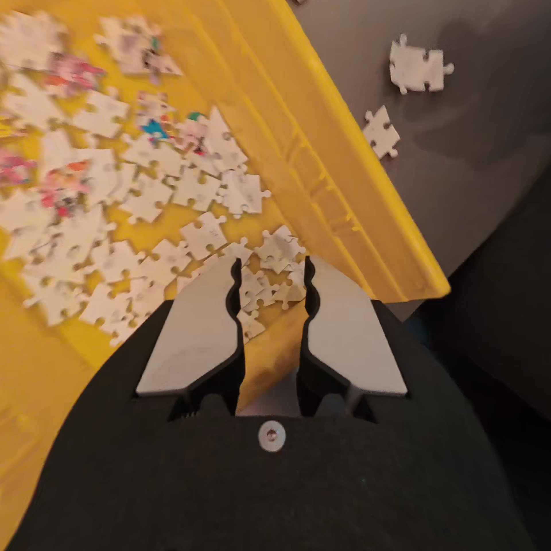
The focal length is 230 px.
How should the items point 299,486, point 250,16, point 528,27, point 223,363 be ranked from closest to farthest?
point 299,486, point 223,363, point 250,16, point 528,27

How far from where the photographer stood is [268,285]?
17.9 cm

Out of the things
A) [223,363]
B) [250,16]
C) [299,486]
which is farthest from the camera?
[250,16]

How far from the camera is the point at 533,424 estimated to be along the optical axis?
0.206m

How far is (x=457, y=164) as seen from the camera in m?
0.200

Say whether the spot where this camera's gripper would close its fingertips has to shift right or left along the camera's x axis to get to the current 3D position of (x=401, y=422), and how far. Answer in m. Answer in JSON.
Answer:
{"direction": "right", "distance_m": 0.031}

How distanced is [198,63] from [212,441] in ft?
0.638

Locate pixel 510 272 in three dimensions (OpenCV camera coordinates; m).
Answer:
(0.212, -0.003, 0.209)

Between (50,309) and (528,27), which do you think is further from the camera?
(528,27)

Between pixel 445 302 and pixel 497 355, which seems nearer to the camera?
pixel 497 355

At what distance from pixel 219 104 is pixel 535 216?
0.280 meters

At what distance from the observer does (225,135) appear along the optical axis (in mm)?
170

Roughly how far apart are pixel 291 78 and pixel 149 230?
0.131 m

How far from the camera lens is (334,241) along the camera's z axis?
0.475ft

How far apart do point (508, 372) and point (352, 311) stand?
0.769 ft

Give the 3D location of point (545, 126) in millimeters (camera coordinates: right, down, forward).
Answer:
(244, -134, 209)

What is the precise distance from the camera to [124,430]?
53mm

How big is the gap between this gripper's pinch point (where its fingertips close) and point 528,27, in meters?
0.305

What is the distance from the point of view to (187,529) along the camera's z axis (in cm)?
3.8

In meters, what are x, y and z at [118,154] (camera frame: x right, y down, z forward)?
(-0.109, -0.084, 0.161)

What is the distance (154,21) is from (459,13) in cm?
24.1

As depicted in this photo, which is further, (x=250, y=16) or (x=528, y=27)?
(x=528, y=27)

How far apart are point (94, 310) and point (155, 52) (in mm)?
183

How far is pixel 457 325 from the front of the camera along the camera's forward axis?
0.251 m

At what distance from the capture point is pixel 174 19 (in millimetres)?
134

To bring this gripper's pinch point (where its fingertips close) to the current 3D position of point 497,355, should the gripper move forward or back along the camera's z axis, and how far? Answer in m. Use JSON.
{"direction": "forward", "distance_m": 0.074}

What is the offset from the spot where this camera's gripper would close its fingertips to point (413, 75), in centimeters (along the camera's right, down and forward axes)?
(11.2, -15.1, 4.3)
